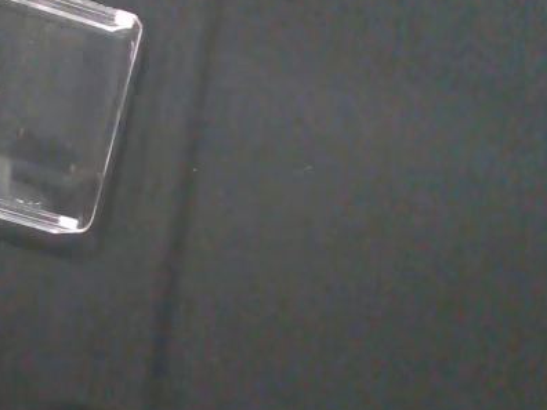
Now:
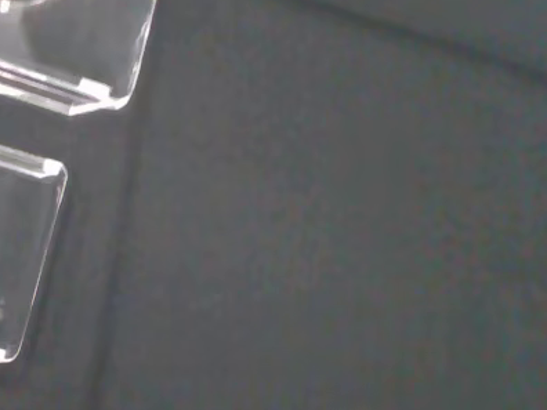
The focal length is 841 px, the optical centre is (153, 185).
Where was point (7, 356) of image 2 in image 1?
[80, 226]
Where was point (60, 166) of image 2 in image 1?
[133, 18]
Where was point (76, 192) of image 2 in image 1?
[151, 52]
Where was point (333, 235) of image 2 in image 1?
[442, 97]
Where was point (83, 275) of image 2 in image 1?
[160, 140]
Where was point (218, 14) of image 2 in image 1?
out of view
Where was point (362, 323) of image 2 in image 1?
[472, 196]
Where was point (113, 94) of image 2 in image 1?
out of view
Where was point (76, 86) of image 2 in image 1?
out of view
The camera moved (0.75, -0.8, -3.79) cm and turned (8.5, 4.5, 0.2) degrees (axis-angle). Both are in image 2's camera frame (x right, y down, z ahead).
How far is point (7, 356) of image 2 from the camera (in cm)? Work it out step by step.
In image 1: (80, 226)
Lens distortion: small
Without the rotation = (80, 226) rotated by (-8.5, -4.5, -0.2) degrees = (11, 354)
Parallax in x = 11 − 7 = 4 px, too small to triangulate
Depth ≈ 35.0 cm
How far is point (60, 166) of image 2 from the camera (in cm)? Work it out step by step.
In image 1: (133, 18)
Lens distortion: small
Without the rotation = (133, 18) rotated by (-8.5, -4.5, -0.2) degrees = (67, 145)
Parallax in y = 145 − 166 = -21 px
Pixels from centre = 145 − 185 = -40 px
Depth = (focal length × move down − pixels from centre × move ahead) ÷ parallax = (841 × (-0.8) − (-40) × (-3.79)) ÷ (-21) = (-672.8 − 151.6) ÷ (-21) = -824.4 ÷ (-21) = 39.3 cm
